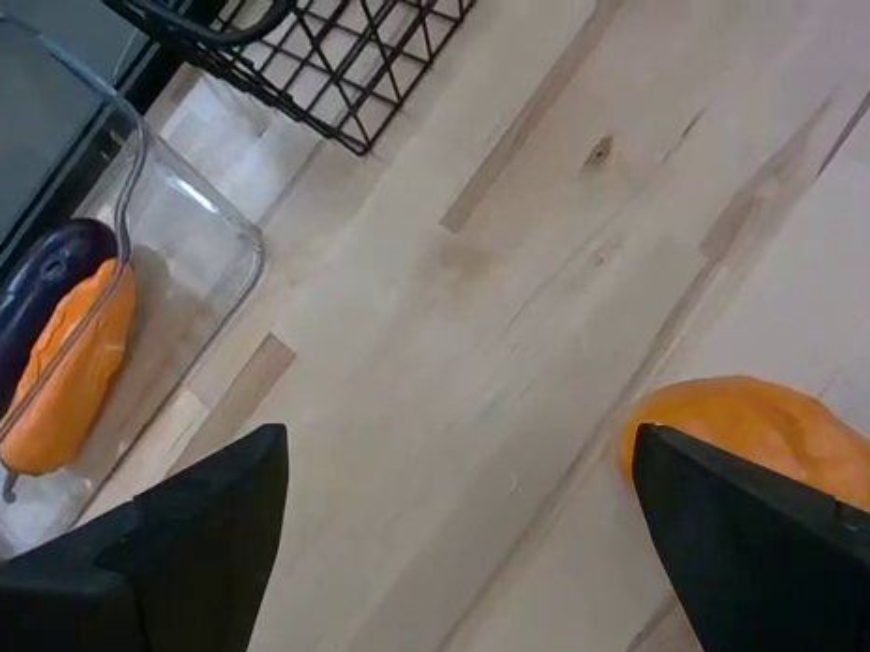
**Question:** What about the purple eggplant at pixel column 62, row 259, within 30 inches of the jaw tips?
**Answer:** yes

